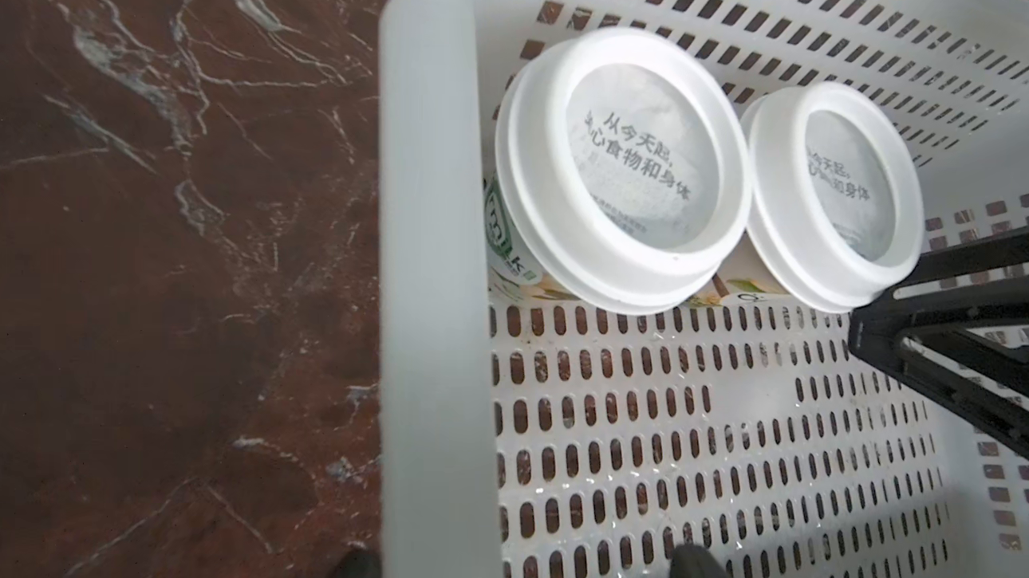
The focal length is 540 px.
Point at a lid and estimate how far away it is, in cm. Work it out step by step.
Position in the image: (837, 218)
Edge pixels: (827, 82), (842, 311)
Apparent size = √((842 - 827)² + (311 - 82)²) = 229 px
Actual size ≈ 6.9 cm
Depth = focal length · actual size / apparent size = 540 · 6.9 / 229 = 16.3 cm
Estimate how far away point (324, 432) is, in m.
0.168
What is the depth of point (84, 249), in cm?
15.3
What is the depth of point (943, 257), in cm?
19.6
